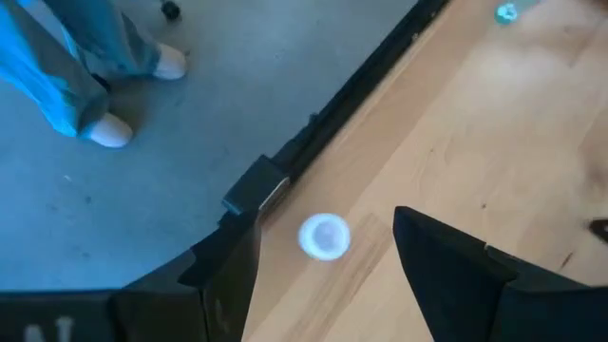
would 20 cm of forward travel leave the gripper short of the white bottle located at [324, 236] No.
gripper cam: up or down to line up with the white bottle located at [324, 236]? Down.
